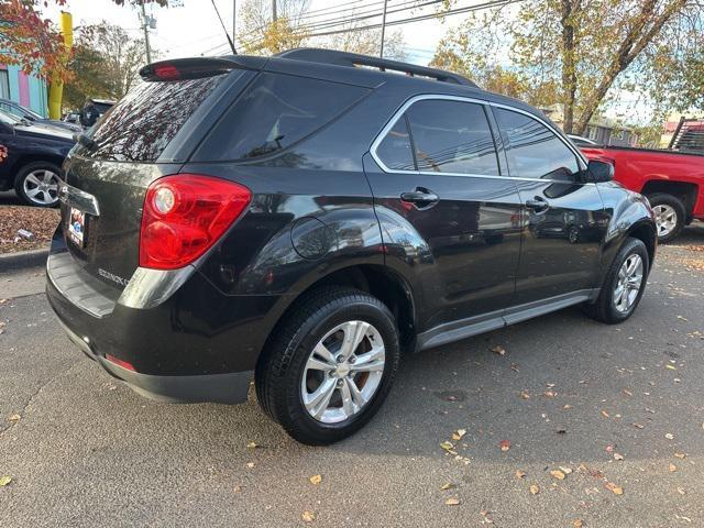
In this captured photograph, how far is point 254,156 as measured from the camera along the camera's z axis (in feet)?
7.41

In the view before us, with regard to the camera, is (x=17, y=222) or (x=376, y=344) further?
(x=17, y=222)

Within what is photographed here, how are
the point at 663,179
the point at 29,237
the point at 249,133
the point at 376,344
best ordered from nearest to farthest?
the point at 249,133 → the point at 376,344 → the point at 29,237 → the point at 663,179

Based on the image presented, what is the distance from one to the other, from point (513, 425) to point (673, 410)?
3.58ft

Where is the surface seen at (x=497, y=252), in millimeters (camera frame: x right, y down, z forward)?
(882, -70, 3227)

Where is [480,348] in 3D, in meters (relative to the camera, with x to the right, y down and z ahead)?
(0.94, 0.62, 3.90)

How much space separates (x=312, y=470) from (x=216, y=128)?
1.59 m

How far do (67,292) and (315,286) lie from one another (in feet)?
3.83

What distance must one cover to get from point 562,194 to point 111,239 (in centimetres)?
292

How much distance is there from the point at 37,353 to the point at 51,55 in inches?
144

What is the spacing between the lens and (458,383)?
11.0 ft

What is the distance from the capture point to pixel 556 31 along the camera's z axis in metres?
12.2

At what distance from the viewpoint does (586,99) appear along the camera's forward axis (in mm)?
12227

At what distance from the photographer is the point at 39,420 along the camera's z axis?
2.73 metres

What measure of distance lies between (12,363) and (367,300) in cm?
233

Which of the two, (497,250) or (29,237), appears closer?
(497,250)

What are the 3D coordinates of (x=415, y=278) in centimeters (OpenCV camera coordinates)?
(33, 8, 281)

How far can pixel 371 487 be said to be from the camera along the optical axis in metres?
2.38

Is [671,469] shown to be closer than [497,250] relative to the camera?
Yes

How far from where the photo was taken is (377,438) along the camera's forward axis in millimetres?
2744

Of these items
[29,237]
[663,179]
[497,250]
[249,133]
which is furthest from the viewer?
[663,179]

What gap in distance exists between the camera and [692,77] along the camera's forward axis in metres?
11.6

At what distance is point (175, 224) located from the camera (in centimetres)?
208
